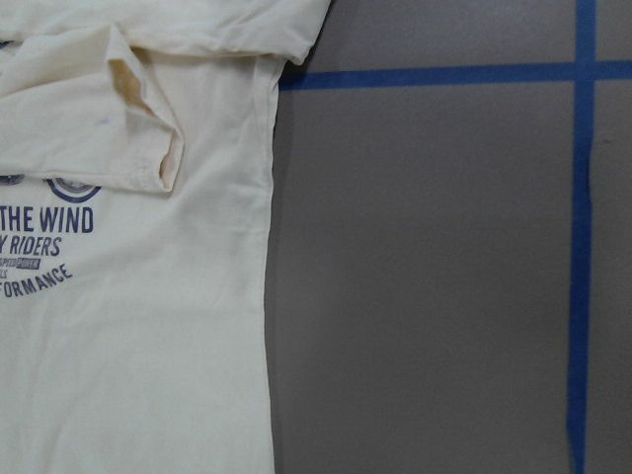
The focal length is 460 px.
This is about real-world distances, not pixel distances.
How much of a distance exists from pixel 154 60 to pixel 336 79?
0.12m

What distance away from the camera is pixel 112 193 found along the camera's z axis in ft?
0.96

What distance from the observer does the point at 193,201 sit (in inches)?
11.07

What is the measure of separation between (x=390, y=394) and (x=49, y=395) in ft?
0.72

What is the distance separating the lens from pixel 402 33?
0.26 meters

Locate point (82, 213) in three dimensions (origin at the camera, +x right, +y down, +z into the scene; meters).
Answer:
(-0.152, -0.014, 0.296)

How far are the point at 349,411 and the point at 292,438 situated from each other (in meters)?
0.04

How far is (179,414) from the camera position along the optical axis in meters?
0.28

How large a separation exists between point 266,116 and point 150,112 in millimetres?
76

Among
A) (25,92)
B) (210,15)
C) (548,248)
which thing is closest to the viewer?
(548,248)

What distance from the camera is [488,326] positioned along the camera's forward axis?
0.25m

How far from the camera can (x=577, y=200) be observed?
0.24 m

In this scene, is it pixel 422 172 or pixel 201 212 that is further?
pixel 201 212

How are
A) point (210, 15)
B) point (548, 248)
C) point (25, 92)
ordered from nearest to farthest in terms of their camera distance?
point (548, 248) < point (210, 15) < point (25, 92)

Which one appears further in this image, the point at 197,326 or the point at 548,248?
the point at 197,326

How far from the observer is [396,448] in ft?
0.85

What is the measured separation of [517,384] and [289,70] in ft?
0.72

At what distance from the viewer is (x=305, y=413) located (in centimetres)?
27.0

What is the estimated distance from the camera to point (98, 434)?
0.29 metres

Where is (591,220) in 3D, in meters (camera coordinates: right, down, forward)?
(0.145, -0.008, 0.242)

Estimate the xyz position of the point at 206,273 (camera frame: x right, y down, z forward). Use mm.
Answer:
(-68, 23, 280)

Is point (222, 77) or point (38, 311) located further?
point (38, 311)

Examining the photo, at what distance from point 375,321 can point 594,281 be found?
11.8cm
